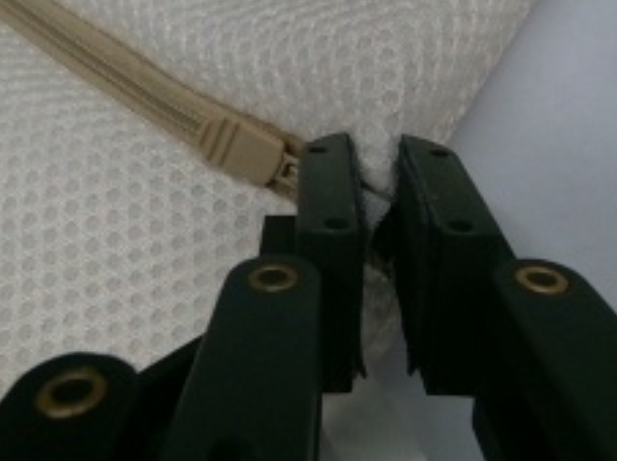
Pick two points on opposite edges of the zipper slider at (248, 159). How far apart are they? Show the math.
Real size ≈ 1.0 cm
Opposite edges: (241, 179), (260, 130)
Size in pixels = √((260 - 241)² + (179 - 130)²) = 53 px
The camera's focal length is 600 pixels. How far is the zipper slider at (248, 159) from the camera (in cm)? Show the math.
Depth = focal length × real size / size in pixels = 600 × 1.0 / 53 = 11.3 cm
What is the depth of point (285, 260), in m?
0.073
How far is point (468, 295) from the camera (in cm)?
7.6
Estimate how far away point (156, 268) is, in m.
0.114
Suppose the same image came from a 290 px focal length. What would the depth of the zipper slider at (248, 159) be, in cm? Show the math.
Depth = focal length × real size / size in pixels = 290 × 1.0 / 53 = 5.5 cm
